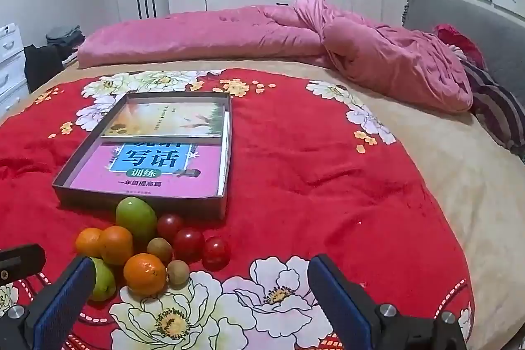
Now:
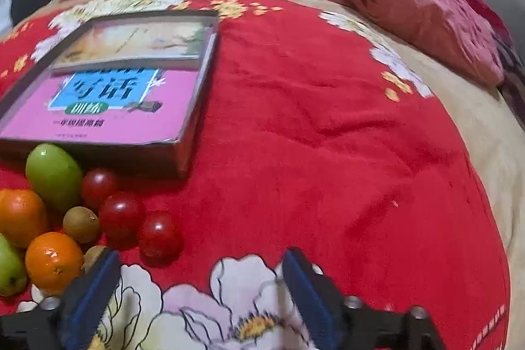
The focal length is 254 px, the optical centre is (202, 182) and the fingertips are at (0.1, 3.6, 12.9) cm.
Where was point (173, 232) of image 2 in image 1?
[225, 248]
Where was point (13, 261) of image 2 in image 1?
[109, 275]
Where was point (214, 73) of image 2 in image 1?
[232, 148]
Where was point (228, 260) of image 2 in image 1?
[259, 260]
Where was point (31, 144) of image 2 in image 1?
[109, 196]
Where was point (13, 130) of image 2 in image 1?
[84, 184]
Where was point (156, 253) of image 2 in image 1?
[217, 260]
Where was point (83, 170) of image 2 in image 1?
[157, 214]
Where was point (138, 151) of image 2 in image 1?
[197, 202]
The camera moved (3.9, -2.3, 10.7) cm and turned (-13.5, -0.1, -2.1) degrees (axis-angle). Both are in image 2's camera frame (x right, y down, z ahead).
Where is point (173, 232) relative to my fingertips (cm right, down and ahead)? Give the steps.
Same point in image 1: (225, 248)
Lens distortion: small
With the camera's turn undone = (225, 248) rotated by (13.5, 0.1, 2.1) degrees = (223, 188)
Disparity in x = 223 - 173 = 50 px
Pixels from centre = 223 - 202 = 21 px
Depth = (focal length * move right - pixels from centre * move ahead) / disparity = (254 * 3.9 - 21 * 10.7) / 50 = (990.6 - 224.7) / 50 = 765.9 / 50 = 15.3 cm
Right of the camera = (x - centre x) * depth / focal length = (173 - 202) * 15.3 / 254 = -1.7 cm
Down from the camera = (y - centre y) * depth / focal length = (232 - 182) * 15.3 / 254 = 3.0 cm
Offset = (right, down, depth) - fingertips = (-1.7, 3.0, 15.3) - (0.1, 3.6, 12.9) = (-1.8, -0.6, 2.4) cm
Is that point where the fingertips would close? no
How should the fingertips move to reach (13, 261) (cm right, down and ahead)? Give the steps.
Same point in image 1: (109, 275)
Lens distortion: too large to triangulate
Depth by eye: about 13.6 cm
Right of the camera: about -13.3 cm
Down from the camera: about 5.6 cm
Offset = (right, down, depth) - fingertips = (-13.3, 5.6, 13.6) - (0.1, 3.6, 12.9) = (-13.4, 2.0, 0.7) cm
Is that point where the fingertips would close? no
